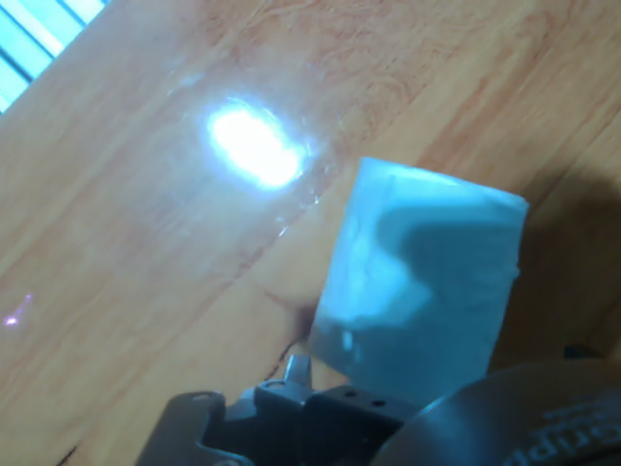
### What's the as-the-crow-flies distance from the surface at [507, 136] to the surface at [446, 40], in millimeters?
69

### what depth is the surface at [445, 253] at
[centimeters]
26.9

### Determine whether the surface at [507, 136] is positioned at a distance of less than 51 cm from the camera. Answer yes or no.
yes

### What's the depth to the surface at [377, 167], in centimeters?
28.2

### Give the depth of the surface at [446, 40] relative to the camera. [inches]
13.8

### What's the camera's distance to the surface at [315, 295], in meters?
0.363

